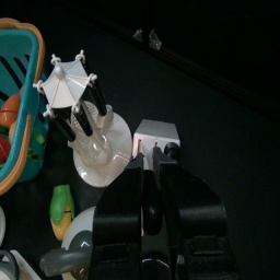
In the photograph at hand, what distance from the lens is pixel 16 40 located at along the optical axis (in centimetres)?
34.8

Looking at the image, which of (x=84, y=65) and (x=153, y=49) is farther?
(x=153, y=49)

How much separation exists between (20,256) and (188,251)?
0.39 metres

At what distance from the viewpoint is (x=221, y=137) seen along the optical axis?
1.254 feet

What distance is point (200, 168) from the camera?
14.49 inches

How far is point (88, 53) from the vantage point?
19.08 inches

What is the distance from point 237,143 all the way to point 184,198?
35.5 cm

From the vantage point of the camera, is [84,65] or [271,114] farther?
[271,114]

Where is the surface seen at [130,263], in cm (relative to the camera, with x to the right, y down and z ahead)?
(-0.3, 3.6, 6.6)

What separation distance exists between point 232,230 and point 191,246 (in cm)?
32.2

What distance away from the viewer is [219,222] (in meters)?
0.07

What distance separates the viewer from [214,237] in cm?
7.1

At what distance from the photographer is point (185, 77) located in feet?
1.42

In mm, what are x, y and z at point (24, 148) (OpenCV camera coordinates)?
(-196, 10, 290)

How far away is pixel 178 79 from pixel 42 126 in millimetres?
334

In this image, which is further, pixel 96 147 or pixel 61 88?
pixel 96 147

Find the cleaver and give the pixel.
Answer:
(151, 192)

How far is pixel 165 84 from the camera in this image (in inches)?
16.99
